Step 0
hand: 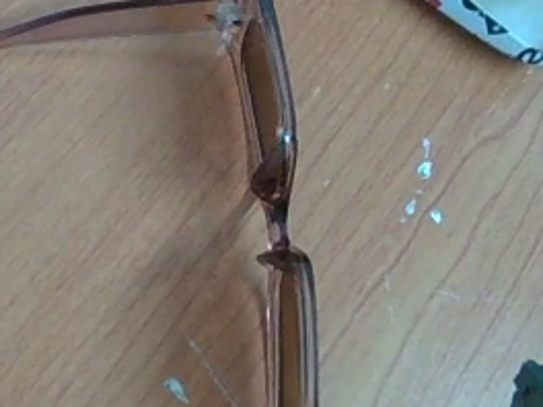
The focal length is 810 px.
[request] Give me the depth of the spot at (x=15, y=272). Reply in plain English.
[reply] Depth: 0.220m.
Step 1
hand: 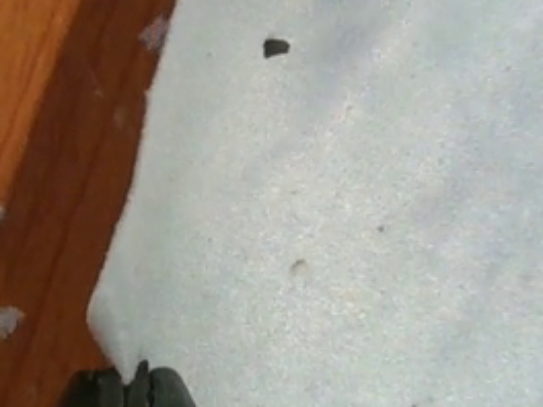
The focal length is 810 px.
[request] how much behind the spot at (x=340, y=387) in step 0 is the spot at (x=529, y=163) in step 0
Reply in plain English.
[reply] About 0.058m.
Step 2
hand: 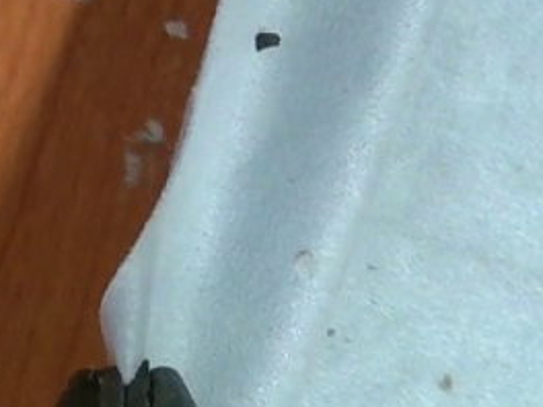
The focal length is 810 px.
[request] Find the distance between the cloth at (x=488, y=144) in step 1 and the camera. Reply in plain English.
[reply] The depth is 0.121m.
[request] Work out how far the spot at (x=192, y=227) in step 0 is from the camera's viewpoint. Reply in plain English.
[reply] Approximately 0.245m.
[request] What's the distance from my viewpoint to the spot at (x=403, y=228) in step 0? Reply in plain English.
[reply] About 0.274m from the camera.
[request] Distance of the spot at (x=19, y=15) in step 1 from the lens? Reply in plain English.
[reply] I'd say 0.109m.
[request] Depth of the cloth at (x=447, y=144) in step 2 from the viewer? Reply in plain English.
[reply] The camera is 0.130m from the cloth at (x=447, y=144) in step 2.
